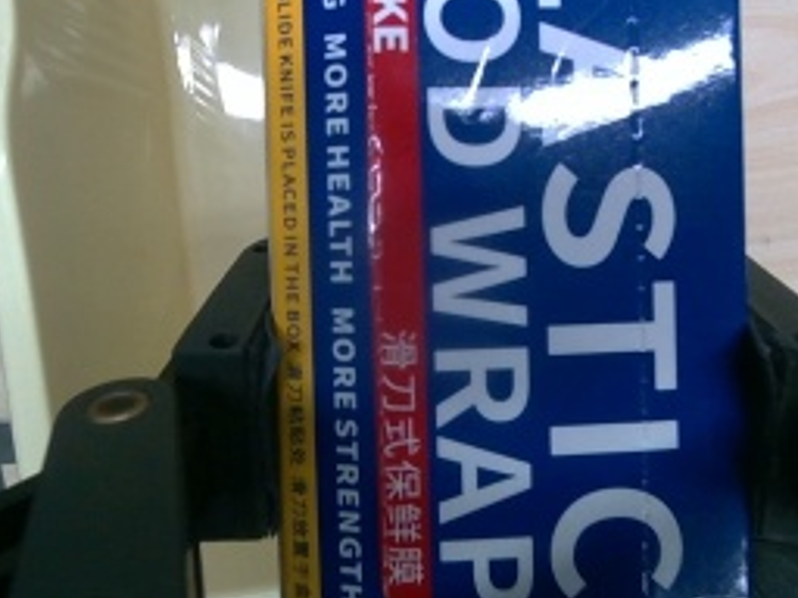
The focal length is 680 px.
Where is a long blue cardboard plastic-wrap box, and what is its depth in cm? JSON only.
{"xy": [506, 88], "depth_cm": 7.8}
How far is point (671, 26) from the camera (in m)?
0.079
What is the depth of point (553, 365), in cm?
7.8
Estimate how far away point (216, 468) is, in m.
0.074
